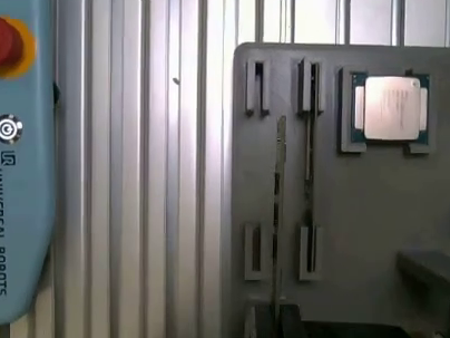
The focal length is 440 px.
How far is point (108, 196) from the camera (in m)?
0.313
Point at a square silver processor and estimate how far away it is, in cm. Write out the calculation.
Location: (391, 104)
Opposite edges: (355, 108), (427, 108)
Span in the image = 427 - 355 = 72 px
True span ≈ 4.9 cm
Depth = focal length · true span / span in the image = 440 · 4.9 / 72 = 29.9 cm
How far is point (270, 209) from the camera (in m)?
0.306
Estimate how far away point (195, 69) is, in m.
0.312
